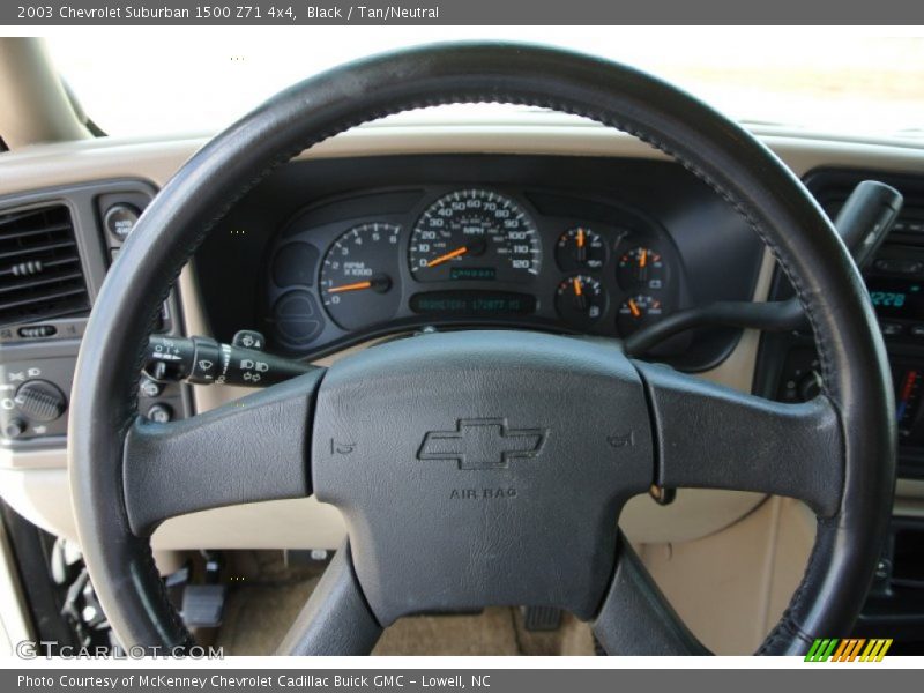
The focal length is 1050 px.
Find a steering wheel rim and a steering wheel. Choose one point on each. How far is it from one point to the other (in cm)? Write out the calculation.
Steering wheel rim: at (663, 390), depth ~ 53.5 cm
Steering wheel: at (484, 402), depth ~ 53.3 cm
Difference across the image ~ 9.2 cm
Depth difference = 53.5 - 53.3 = 0.2 cm
Distance = sqrt(difference across the image**2 + depth difference**2) = sqrt(9.2**2 + 0.2**2) = 9.2 cm
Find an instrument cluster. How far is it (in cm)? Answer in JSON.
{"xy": [466, 266], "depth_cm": 79.3}
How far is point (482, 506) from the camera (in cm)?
53.2
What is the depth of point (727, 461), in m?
0.531
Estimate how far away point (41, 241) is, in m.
0.723
